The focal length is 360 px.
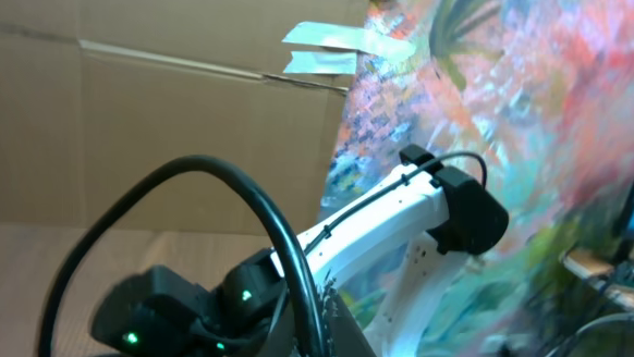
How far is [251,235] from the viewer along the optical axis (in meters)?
1.000

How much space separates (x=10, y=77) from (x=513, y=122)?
1.275 meters

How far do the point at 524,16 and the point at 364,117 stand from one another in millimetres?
512

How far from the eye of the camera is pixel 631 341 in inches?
50.24

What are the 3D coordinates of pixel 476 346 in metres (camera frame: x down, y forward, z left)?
(0.705, 1.456, -0.668)

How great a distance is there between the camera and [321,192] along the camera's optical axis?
3.284ft

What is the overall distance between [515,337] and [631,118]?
38.30 inches

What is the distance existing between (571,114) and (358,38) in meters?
0.772

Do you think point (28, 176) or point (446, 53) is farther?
point (446, 53)

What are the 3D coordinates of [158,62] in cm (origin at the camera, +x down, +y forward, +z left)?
(-25.2, 77.1, 34.4)

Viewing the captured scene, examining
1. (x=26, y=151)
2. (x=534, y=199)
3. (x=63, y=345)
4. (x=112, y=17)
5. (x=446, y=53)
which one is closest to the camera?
(x=63, y=345)

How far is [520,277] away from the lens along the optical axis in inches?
53.17

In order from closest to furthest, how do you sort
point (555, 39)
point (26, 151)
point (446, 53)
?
point (26, 151), point (446, 53), point (555, 39)

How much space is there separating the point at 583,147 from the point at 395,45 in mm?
800

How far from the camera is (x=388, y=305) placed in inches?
17.88

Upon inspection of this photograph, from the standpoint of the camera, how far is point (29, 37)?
70.1 centimetres

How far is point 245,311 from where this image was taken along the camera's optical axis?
312 mm

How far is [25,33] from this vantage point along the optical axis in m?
0.697

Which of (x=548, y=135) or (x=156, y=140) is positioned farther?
(x=548, y=135)

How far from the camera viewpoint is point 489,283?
131.8cm

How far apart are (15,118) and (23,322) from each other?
1.392 feet

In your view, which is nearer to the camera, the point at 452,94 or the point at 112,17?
the point at 112,17

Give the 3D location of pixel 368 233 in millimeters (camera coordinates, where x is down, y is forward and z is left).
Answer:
(54, 344, -51)
